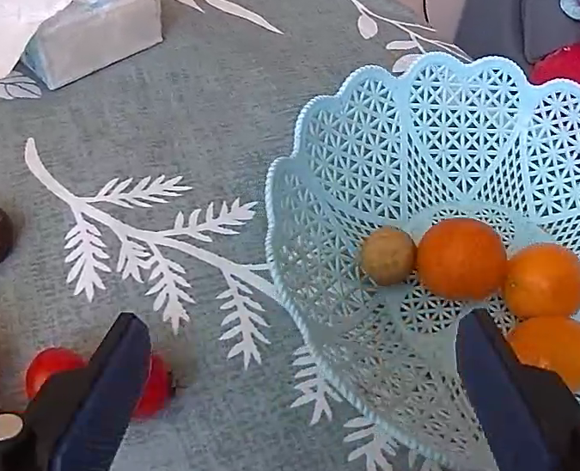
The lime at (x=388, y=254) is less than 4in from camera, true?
Nope
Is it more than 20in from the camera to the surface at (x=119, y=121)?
Nope
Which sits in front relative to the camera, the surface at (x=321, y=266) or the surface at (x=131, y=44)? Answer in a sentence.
The surface at (x=321, y=266) and the surface at (x=131, y=44) differ in depth, and the closer of them is the surface at (x=321, y=266).
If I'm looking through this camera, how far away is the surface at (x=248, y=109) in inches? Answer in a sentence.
The photo places the surface at (x=248, y=109) at a depth of 12.1in.
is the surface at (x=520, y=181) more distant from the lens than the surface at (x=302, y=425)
Yep
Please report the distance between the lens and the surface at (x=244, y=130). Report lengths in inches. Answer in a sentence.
Seen from the camera, the surface at (x=244, y=130) lies at a depth of 11.6in.
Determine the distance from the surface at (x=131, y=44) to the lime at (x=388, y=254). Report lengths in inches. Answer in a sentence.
Between the surface at (x=131, y=44) and the lime at (x=388, y=254), the distance is 8.6in.
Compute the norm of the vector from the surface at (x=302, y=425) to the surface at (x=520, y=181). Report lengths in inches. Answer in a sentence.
The straight-line distance between the surface at (x=302, y=425) and the surface at (x=520, y=181) is 6.9in.
